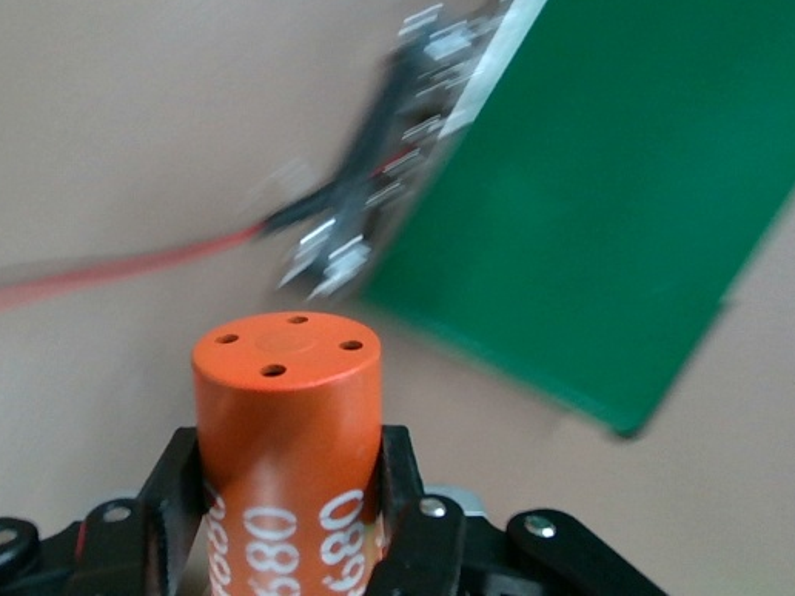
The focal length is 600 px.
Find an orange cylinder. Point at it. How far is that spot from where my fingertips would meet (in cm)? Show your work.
Where the fingertips would meet: at (292, 458), depth: about 16.4 cm
Orange cylinder: at (285, 381), depth: about 12.7 cm
Ahead = object depth - fingertip depth = 12.7 - 16.4 = -3.7 cm
Right of the fingertips: about 0.1 cm
Down from the fingertips: about -3.1 cm
Distance = sqrt(ahead^2 + right^2 + down^2) = sqrt((-3.7)^2 + 0.1^2 + (-3.1)^2) = 4.8 cm
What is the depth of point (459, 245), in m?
0.24
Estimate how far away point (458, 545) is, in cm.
10.3
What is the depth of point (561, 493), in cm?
35.5
